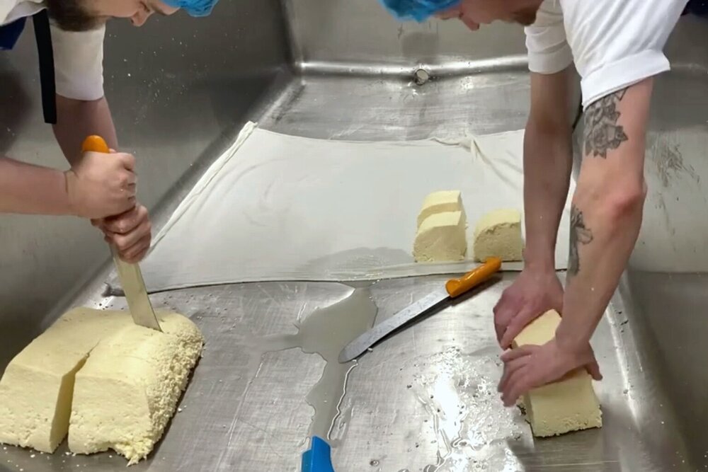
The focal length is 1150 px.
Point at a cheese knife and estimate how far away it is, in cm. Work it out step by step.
Position in the image: (128, 269)
Endpoints: (90, 136), (146, 327)
Size in pixels = sqrt((146 - 90)^2 + (327 - 136)^2) = 199 px
Actual size ≈ 29.3 cm
Distance from the camera = focal length * actual size / size in pixels = 1150 * 29.3 / 199 = 169.3 cm
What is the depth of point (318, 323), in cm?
180.0
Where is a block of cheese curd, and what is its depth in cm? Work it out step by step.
Position in the image: (132, 388)
Endpoints: (81, 453), (186, 318)
Size in pixels = sqrt((186 - 81)^2 + (453 - 318)^2) = 171 px
Actual size ≈ 23.5 cm
Distance from the camera = focal length * actual size / size in pixels = 1150 * 23.5 / 171 = 158.0 cm
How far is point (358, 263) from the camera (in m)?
1.928
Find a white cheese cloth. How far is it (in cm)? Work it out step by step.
Position in the image: (329, 208)
Endpoints: (156, 240), (573, 183)
Size in pixels = sqrt((573 - 156)^2 + (240 - 183)^2) = 421 px
Actual size ≈ 77.0 cm
Distance from the camera = focal length * actual size / size in pixels = 1150 * 77.0 / 421 = 210.3 cm
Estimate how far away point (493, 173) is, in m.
2.138
